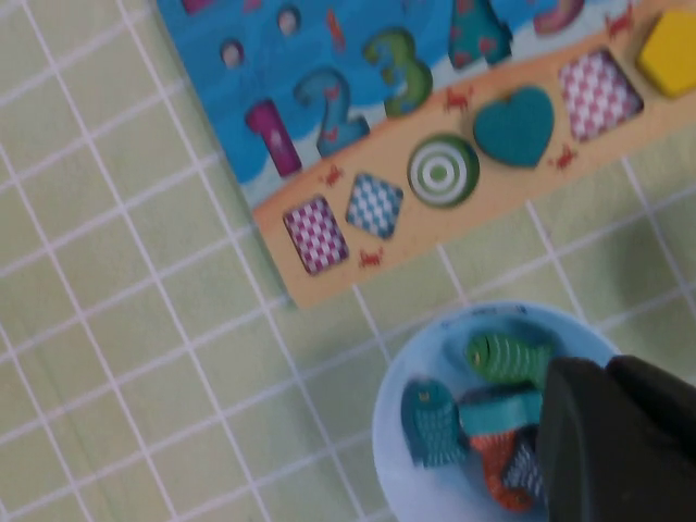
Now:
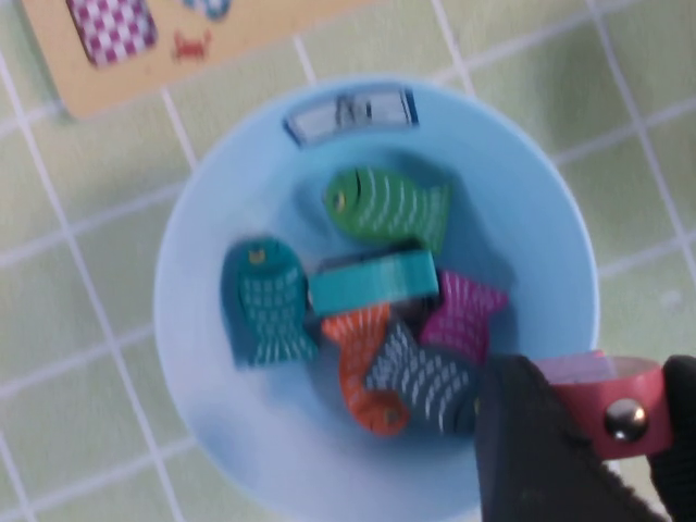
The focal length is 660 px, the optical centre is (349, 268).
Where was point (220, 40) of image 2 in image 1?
[389, 252]
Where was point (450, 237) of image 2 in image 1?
hidden
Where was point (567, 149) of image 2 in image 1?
[632, 307]
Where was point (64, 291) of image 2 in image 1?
[299, 416]
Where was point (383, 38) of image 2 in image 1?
[496, 239]
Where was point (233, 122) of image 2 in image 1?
[399, 301]
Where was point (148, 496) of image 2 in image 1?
out of view
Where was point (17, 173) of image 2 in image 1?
[264, 341]
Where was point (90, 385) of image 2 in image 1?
[320, 476]
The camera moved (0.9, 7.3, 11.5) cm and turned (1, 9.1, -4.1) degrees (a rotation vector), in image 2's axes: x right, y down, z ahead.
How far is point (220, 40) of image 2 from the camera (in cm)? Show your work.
Same point in image 1: (389, 252)
Lens distortion: small
Corrected for the turn = (389, 252) rotated by (-1, -9.1, 4.1) degrees = (285, 263)
Parallax in y = 263 - 40 = 223 px
Pixels from centre = 263 - 268 = -5 px
Depth = (focal length · move down - pixels from centre · move ahead) / parallax = (660 · 7.3 - (-5) · 11.5) / 223 = (4818 - (-57.5)) / 223 = 4875.5 / 223 = 21.9 cm
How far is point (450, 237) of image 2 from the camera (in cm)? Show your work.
Same point in image 1: hidden, so can't triangulate
Depth by eye ≈ 22.2 cm
